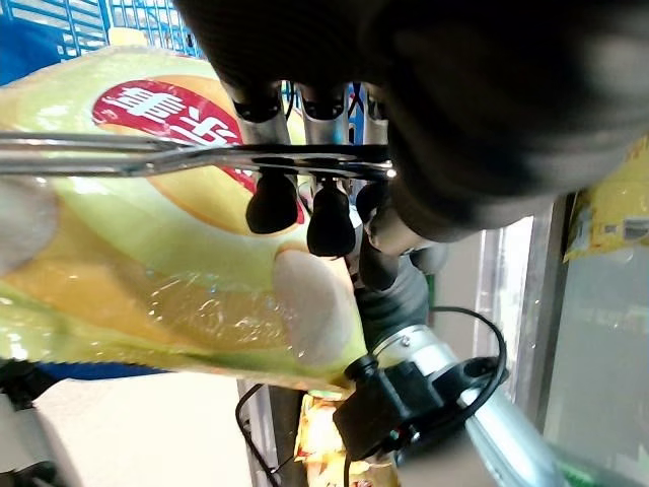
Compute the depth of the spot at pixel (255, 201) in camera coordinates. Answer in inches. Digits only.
5.0
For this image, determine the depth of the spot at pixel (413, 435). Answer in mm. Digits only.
199
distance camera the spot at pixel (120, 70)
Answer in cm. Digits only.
18.9
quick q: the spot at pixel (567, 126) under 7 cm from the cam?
yes
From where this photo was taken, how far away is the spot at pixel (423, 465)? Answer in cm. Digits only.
19.8
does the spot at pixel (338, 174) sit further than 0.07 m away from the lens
yes
